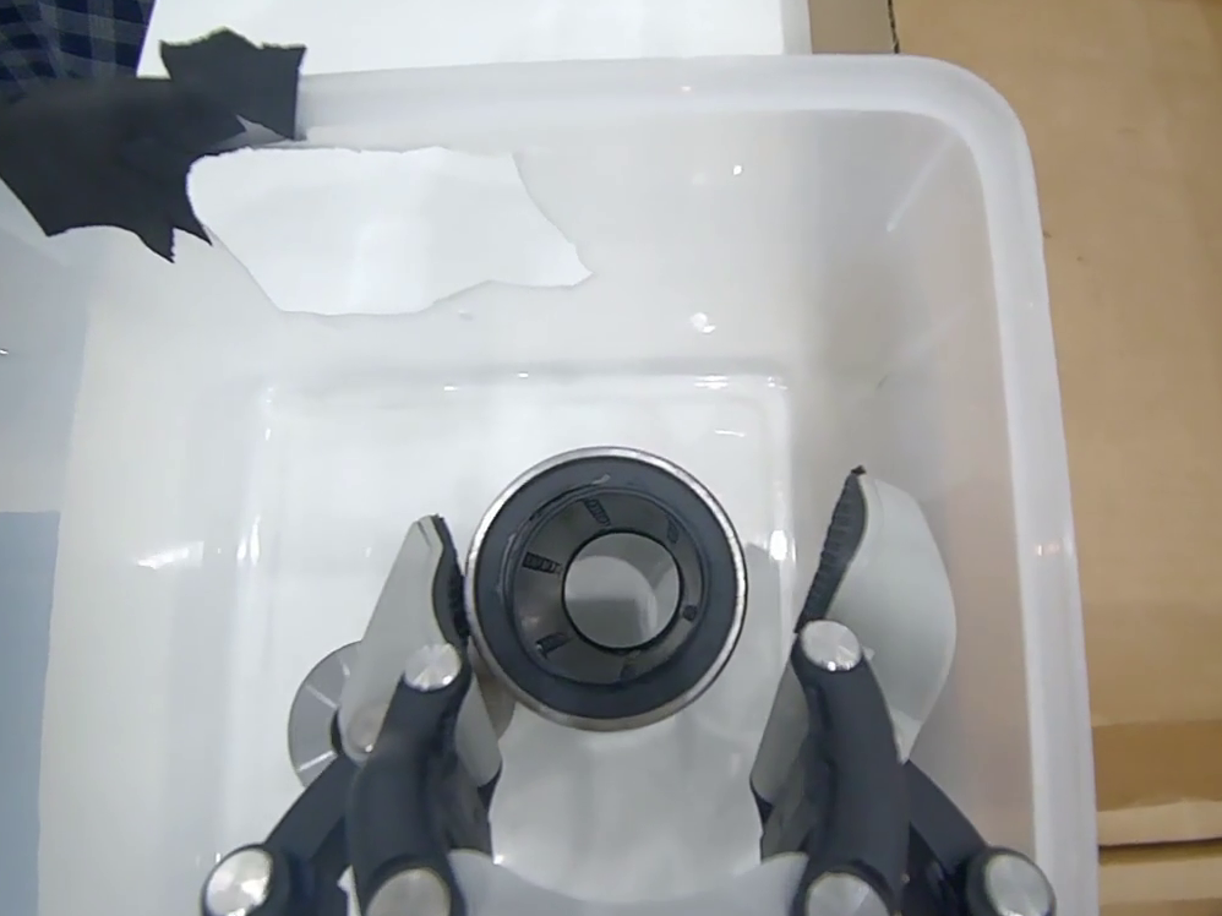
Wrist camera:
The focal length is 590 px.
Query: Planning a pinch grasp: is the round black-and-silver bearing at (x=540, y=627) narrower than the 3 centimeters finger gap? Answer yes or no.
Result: no
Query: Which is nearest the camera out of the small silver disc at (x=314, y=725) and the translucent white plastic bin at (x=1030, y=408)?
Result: translucent white plastic bin
